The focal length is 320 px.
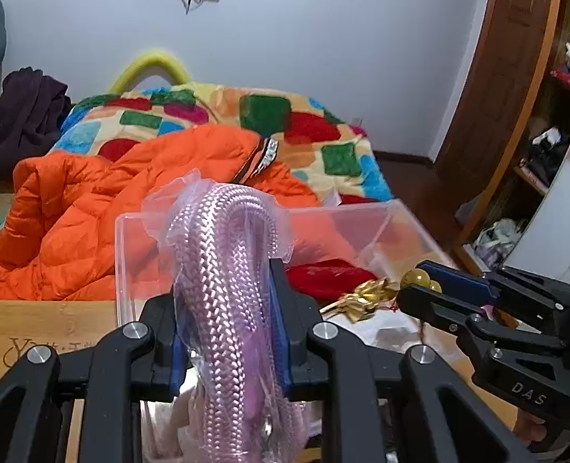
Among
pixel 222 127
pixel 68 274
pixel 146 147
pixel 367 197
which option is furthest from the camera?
pixel 367 197

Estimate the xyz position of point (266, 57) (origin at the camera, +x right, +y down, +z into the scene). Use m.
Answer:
(-0.080, -0.947, 1.588)

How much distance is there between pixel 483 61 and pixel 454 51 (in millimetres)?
242

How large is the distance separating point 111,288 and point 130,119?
60.1cm

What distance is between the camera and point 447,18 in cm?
170.0

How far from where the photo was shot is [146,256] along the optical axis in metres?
0.22

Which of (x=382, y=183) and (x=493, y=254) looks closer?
(x=382, y=183)

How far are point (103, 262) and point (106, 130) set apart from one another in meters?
0.53

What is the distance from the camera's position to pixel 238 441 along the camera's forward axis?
0.09m

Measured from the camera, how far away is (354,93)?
1.92 m

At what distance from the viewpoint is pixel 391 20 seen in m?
1.63

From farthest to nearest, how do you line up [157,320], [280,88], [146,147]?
[280,88] > [146,147] > [157,320]

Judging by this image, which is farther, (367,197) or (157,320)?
(367,197)

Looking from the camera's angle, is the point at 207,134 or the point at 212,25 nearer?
the point at 207,134

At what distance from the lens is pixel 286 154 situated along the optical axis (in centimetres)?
81.8

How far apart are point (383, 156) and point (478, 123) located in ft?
2.62

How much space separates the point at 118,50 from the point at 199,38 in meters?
0.43

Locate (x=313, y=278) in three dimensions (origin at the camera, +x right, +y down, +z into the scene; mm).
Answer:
(25, 41, 278)

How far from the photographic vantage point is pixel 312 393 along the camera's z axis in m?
0.07

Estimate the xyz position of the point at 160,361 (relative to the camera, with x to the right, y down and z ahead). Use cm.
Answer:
(-2.9, 3.3, 7.2)

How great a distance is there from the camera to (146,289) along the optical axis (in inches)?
9.43

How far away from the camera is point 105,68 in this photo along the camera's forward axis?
4.314ft

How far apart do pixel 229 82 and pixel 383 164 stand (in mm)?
1293
